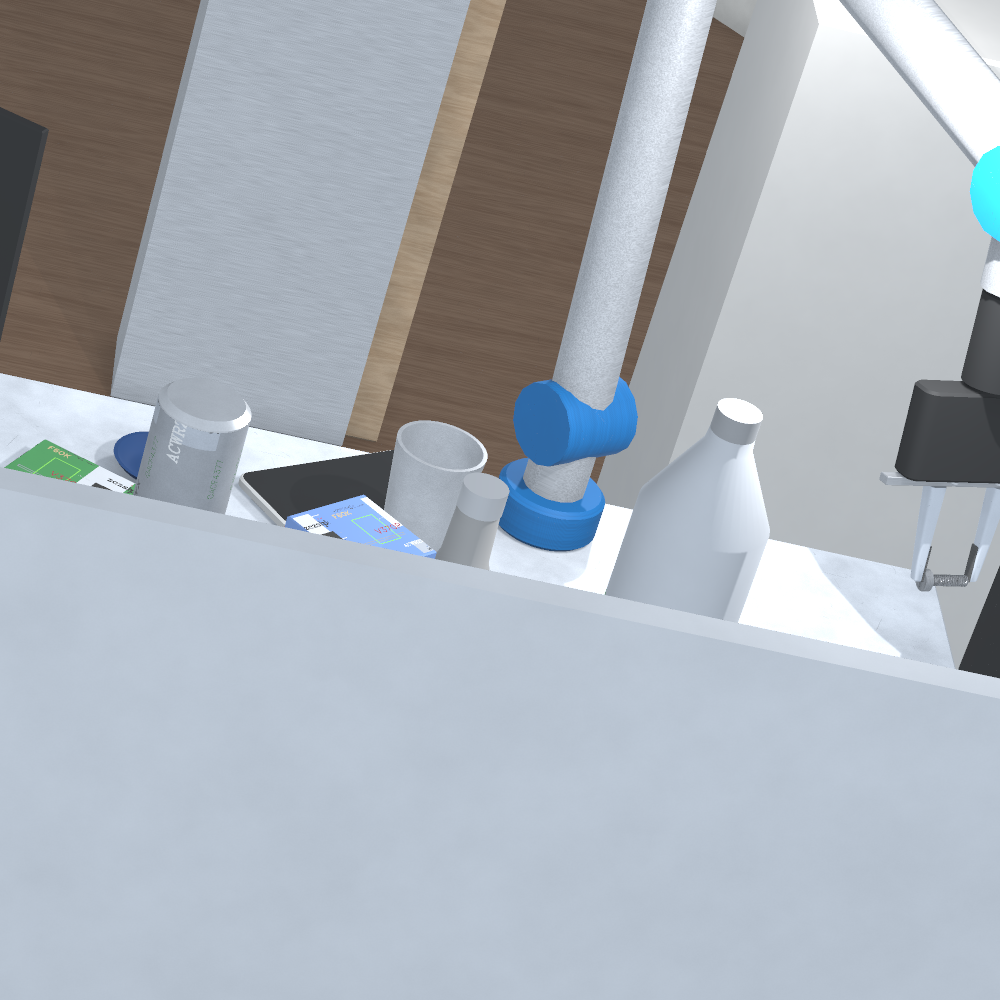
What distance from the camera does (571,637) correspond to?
1.919 meters

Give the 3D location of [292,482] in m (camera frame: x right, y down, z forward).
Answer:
(-0.152, -0.013, 2.724)

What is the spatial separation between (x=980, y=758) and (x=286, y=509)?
840 millimetres

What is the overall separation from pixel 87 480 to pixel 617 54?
3.237 m

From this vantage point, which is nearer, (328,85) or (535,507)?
(535,507)

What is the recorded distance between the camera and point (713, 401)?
3583mm

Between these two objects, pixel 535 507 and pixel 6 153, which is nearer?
pixel 6 153

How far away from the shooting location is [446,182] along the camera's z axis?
14.361 ft

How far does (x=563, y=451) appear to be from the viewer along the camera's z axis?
106.44 inches

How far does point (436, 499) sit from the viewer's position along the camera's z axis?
8.626 ft

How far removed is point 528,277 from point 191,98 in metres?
0.880

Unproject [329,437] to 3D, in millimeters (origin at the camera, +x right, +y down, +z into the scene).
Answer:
(-207, -76, 4521)

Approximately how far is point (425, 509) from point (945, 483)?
1.294 ft

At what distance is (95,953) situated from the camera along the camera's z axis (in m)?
2.016

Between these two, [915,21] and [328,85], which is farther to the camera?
[328,85]

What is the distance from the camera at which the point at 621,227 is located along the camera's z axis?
104.08 inches

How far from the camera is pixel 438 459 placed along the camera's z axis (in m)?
2.679
